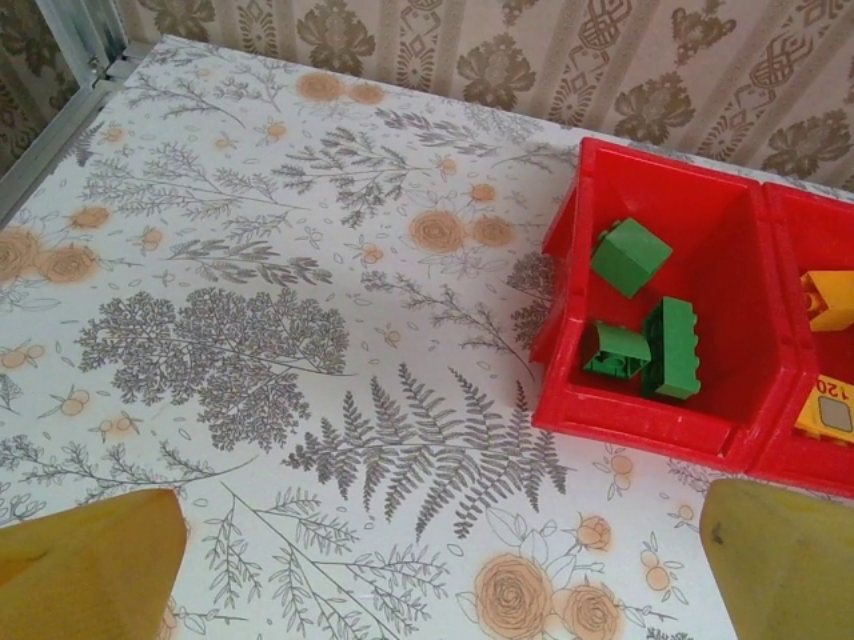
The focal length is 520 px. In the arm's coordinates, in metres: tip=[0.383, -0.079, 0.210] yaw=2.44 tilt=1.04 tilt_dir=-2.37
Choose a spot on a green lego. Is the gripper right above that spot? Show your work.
Green lego: at (630, 254)
Going straight down, the gripper lands at: (380, 606)
Offset right in the image: about 0.154 m
Offset up in the image: about 0.203 m
Image right, in the arm's axes = (cos(yaw), sin(yaw)) = (cos(2.44), sin(2.44)) = (-0.764, 0.645)
Image up, in the arm's axes = (-sin(yaw), cos(yaw)) = (-0.645, -0.764)
Move = offset right * image right + offset up * image up = 0.154 * (-0.764, 0.645) + 0.203 * (-0.645, -0.764) = (-0.249, -0.056) m
New position = tip + move = (0.383, -0.079) + (-0.249, -0.056) = (0.134, -0.135) m
Distance to move = sqrt((-0.249)^2 + (-0.056)^2) = 0.255 m
Lined up (within 0.02 m)? 0.255 >= 0.02, so no
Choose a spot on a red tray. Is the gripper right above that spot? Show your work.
Red tray: at (710, 214)
Going straight down, the gripper lands at: (380, 606)
Offset right in the image: about 0.206 m
Offset up in the image: about 0.226 m
Image right, in the arm's axes = (cos(yaw), sin(yaw)) = (cos(2.44), sin(2.44)) = (-0.764, 0.645)
Image up, in the arm's axes = (-sin(yaw), cos(yaw)) = (-0.645, -0.764)
Move = offset right * image right + offset up * image up = 0.206 * (-0.764, 0.645) + 0.226 * (-0.645, -0.764) = (-0.303, -0.040) m
New position = tip + move = (0.383, -0.079) + (-0.303, -0.040) = (0.080, -0.119) m
Distance to move = sqrt((-0.303)^2 + (-0.040)^2) = 0.306 m
Lined up (within 0.02 m)? 0.306 >= 0.02, so no
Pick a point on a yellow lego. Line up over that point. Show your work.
Yellow lego: at (829, 290)
Going straight down, the gripper lands at: (380, 606)
Offset right in the image: about 0.296 m
Offset up in the image: about 0.187 m
Image right, in the arm's axes = (cos(yaw), sin(yaw)) = (cos(2.44), sin(2.44)) = (-0.764, 0.645)
Image up, in the arm's axes = (-sin(yaw), cos(yaw)) = (-0.645, -0.764)
Move = offset right * image right + offset up * image up = 0.296 * (-0.764, 0.645) + 0.187 * (-0.645, -0.764) = (-0.347, 0.048) m
New position = tip + move = (0.383, -0.079) + (-0.347, 0.048) = (0.036, -0.031) m
Distance to move = sqrt((-0.347)^2 + 0.048^2) = 0.350 m
Lined up before the move (within 0.02 m)? 0.350 >= 0.02, so no
